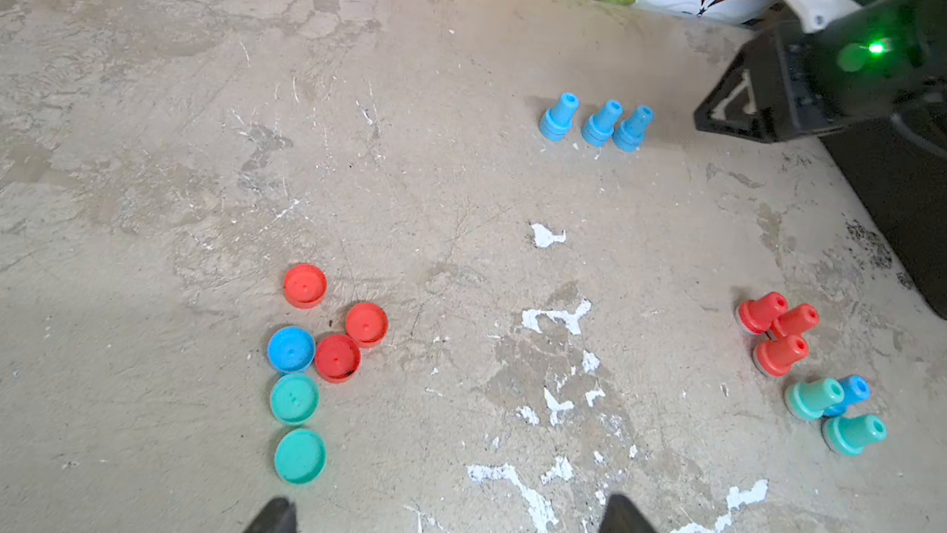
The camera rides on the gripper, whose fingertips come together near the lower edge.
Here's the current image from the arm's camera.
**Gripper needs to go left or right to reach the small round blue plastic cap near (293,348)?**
left

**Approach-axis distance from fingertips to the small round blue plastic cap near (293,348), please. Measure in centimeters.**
approximately 17.8cm

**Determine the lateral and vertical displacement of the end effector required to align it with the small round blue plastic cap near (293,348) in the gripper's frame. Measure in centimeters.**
left 9.3cm, then down 10.4cm

